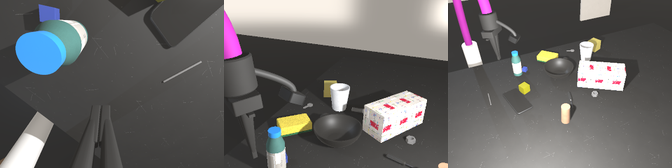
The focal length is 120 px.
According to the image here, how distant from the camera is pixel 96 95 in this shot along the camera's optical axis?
0.834 feet

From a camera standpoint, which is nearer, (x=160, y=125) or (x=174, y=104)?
(x=174, y=104)

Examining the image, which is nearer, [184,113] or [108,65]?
[108,65]

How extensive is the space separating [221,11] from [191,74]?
0.371 feet

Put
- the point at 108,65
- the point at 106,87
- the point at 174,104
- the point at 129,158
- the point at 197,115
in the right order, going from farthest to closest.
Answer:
the point at 129,158 > the point at 197,115 > the point at 174,104 > the point at 106,87 > the point at 108,65

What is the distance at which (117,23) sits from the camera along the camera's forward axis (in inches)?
7.64

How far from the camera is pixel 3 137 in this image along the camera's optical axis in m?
1.524

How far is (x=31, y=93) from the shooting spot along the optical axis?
0.239 metres

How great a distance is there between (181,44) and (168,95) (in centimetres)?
11.1

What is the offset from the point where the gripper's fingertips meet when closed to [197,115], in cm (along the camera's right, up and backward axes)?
(23.4, -5.4, -17.7)

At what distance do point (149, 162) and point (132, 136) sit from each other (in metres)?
0.152

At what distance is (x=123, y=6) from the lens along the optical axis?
18.4 cm

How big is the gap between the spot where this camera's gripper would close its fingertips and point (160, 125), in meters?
0.245

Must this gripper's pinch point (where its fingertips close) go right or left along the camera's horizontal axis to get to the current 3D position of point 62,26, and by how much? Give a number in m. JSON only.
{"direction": "left", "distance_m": 0.032}

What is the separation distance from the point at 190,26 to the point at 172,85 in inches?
4.64

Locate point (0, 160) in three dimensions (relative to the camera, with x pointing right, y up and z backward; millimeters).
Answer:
(-1598, -1089, -1717)

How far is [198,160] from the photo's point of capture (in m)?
0.414

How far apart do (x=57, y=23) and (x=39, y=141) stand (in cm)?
46.6

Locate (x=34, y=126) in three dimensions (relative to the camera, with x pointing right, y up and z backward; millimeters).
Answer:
(-297, -163, -457)

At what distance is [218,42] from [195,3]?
0.304 ft

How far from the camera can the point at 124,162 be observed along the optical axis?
1.252 feet

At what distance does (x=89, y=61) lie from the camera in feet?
0.721

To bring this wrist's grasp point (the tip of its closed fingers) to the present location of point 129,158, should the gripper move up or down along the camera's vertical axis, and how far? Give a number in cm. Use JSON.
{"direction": "down", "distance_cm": 20.6}

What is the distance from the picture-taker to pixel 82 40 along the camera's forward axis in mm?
138

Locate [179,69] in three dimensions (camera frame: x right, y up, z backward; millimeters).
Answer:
(136, 30, -243)

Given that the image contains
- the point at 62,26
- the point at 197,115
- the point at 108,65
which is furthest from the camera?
the point at 197,115

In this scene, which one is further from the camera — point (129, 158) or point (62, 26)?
point (129, 158)
